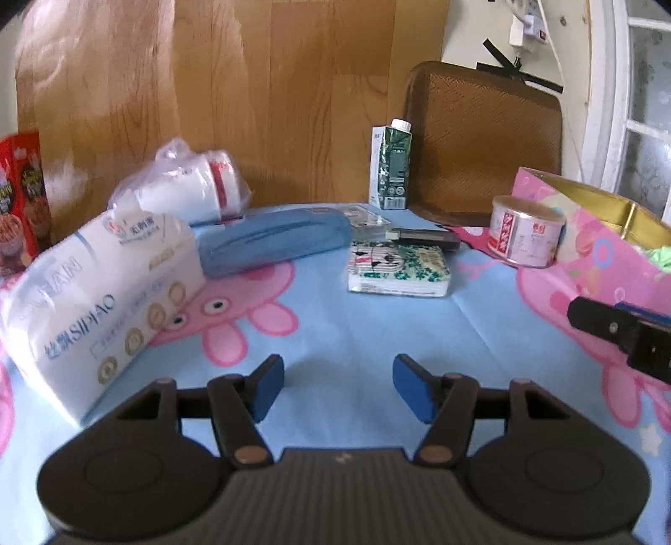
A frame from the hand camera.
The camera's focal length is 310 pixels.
Along the viewing direction, how far away is the spot at pixel (485, 133)? Roughly is fine. Tell me briefly.
It's 17 in away.
What is the distance between the camera and the spot at pixel (250, 152)? Roughly is fine. Tell me briefly.
It's 16 in away.
how far away is the spot at pixel (334, 380) from the camera in this shot
Roughly is fine. Tell me briefly.
Roughly 6 in from the viewpoint.
At what distance from the camera does the spot at pixel (528, 299) appear? Roughly is fine. Tell me briefly.
Approximately 9 in.
I need to know which of the spot at pixel (267, 422) and the spot at pixel (570, 77) is farther from the camera. Tell me briefly.
I think the spot at pixel (570, 77).
How far does the camera sit from the spot at pixel (540, 169)? Roughly is fine. Tell me briefly.
Roughly 19 in.
